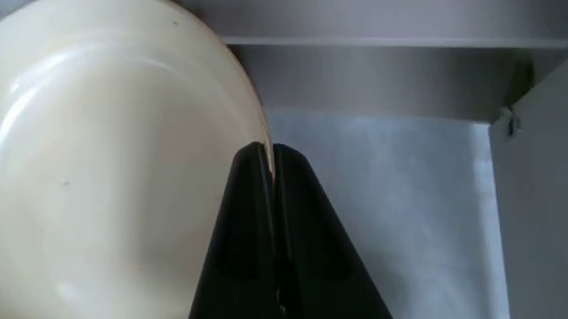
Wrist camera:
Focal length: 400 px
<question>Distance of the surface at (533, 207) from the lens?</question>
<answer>466mm</answer>
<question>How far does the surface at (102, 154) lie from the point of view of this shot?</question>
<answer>172mm</answer>
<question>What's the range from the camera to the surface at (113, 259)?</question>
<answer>167mm</answer>
